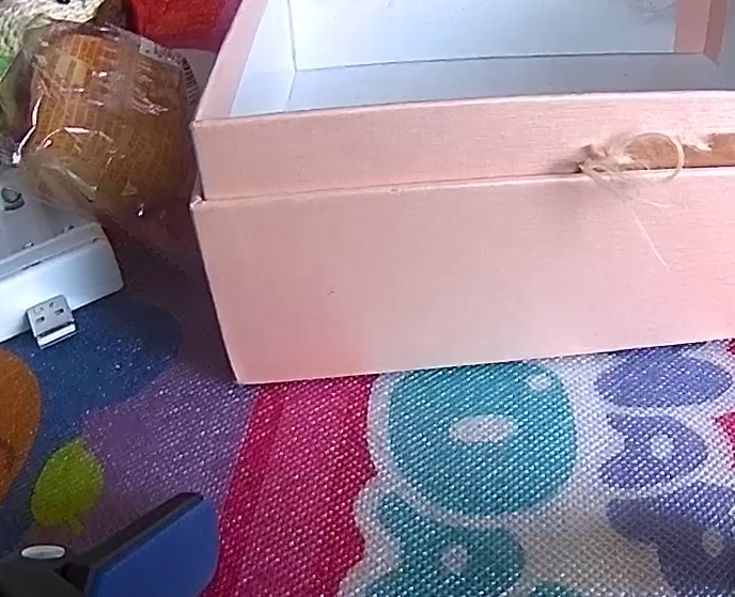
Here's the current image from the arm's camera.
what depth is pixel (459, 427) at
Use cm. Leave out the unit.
17.8
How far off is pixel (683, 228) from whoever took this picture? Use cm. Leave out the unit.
16.9
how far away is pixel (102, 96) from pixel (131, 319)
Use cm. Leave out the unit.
6.8
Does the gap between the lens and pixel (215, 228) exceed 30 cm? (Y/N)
N
